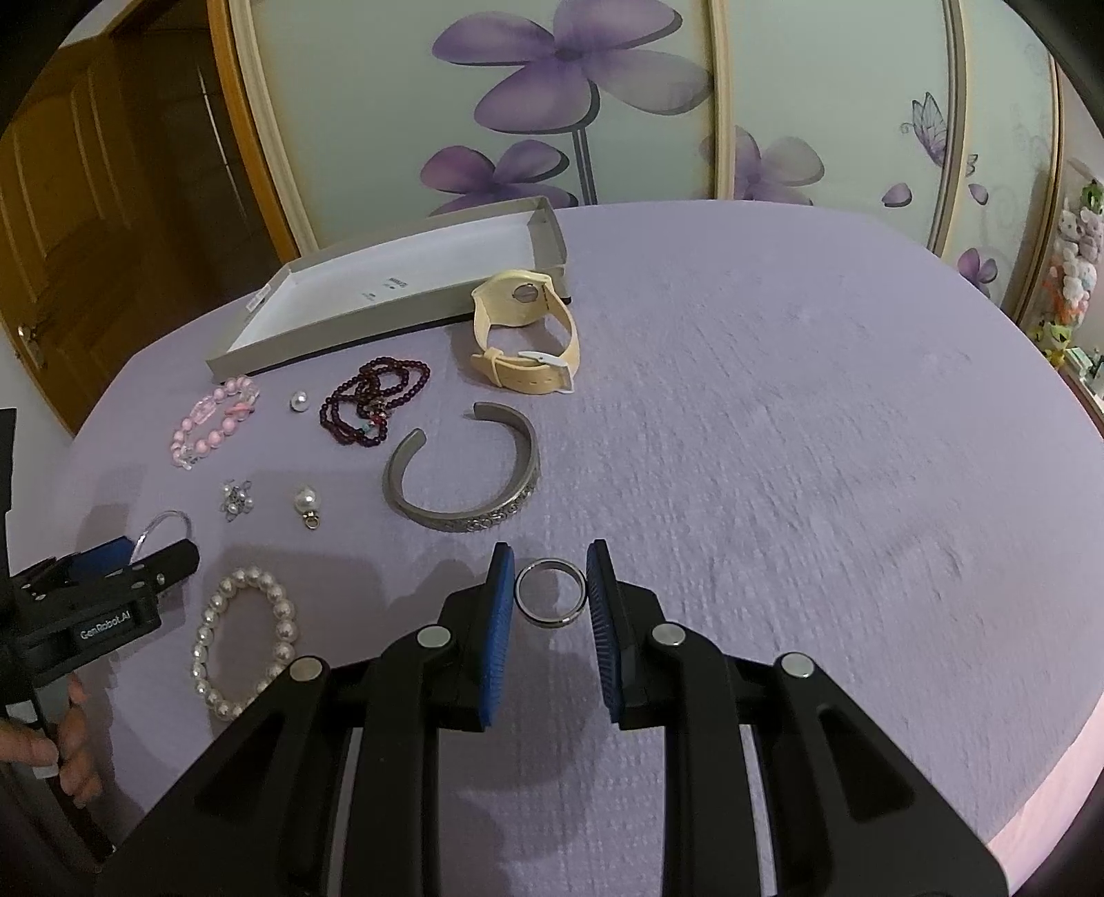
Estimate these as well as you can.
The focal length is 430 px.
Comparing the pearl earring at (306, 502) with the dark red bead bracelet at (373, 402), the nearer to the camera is the pearl earring.
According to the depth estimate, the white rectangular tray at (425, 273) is 33.3 cm from the camera.
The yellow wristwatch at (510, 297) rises 3.3 cm from the table.
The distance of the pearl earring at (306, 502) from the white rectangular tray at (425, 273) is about 23.8 cm.
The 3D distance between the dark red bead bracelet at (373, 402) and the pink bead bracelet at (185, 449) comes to 16.1 cm.
